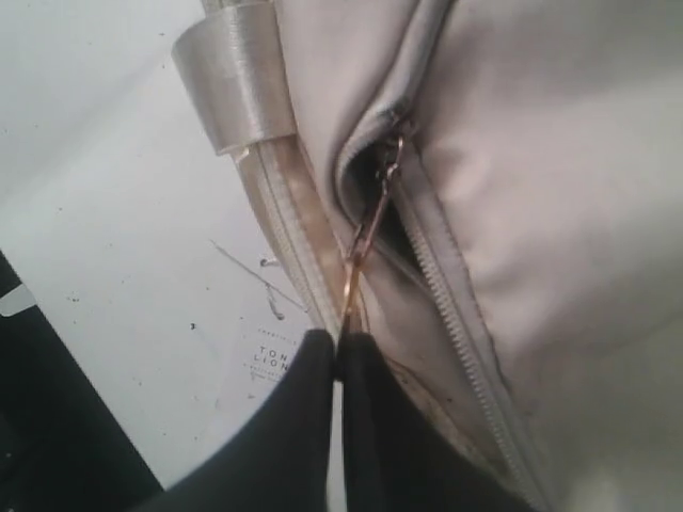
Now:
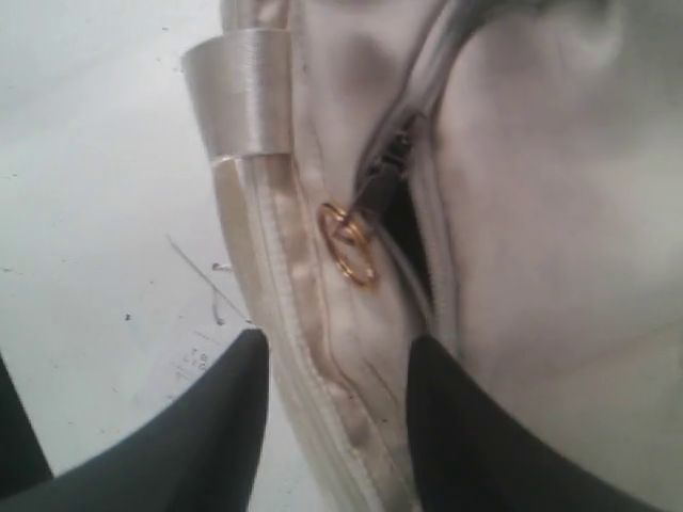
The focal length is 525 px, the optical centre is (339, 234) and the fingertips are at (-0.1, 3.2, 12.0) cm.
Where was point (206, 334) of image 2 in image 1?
[270, 330]
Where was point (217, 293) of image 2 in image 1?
[270, 289]
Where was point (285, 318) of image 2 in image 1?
[321, 309]
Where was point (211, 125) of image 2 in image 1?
[211, 116]
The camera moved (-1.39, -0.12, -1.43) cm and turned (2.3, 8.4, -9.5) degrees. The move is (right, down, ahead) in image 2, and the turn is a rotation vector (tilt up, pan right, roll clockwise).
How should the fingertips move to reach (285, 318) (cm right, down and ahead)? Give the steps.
Same point in image 1: (321, 309)
Lens distortion: small
Without the rotation = (321, 309) rotated by (-2.3, -8.4, 9.5) degrees = (229, 322)
Shift in x = 229 - 285 = -56 px
Pixels from centre = 229 - 339 = -110 px
Depth = (focal length × move right - pixels from centre × move ahead) / shift = (525 × (-1.39) - (-110) × (-1.43)) / (-56) = (-729.75 - 157.3) / (-56) = -887.05 / (-56) = 15.8 cm
Right of the camera = (x - centre x) × depth / focal length = (285 - 339) × 15.8 / 525 = -1.6 cm
Down from the camera = (y - centre y) × depth / focal length = (318 - 234) × 15.8 / 525 = 2.5 cm
From the fingertips = (right, down, depth) - fingertips = (-1.6, 2.5, 15.8) - (-0.1, 3.2, 12.0) = (-1.5, -0.7, 3.8) cm
If I closed now, would that point be between the fingertips? no
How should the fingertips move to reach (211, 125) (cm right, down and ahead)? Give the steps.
Same point in image 1: (211, 116)
Lens distortion: small
Without the rotation = (211, 116) rotated by (-2.3, -8.4, 9.5) degrees = (149, 106)
Shift in x = 149 - 211 = -62 px
Pixels from centre = 149 - 339 = -190 px
Depth = (focal length × move right - pixels from centre × move ahead) / shift = (525 × (-1.39) - (-190) × (-1.43)) / (-62) = (-729.75 - 271.7) / (-62) = -1001.45 / (-62) = 16.2 cm
Right of the camera = (x - centre x) × depth / focal length = (211 - 339) × 16.2 / 525 = -3.9 cm
Down from the camera = (y - centre y) × depth / focal length = (125 - 234) × 16.2 / 525 = -3.4 cm
From the fingertips = (right, down, depth) - fingertips = (-3.9, -3.4, 16.2) - (-0.1, 3.2, 12.0) = (-3.8, -6.6, 4.2) cm
If I closed now, would that point be between the fingertips? no
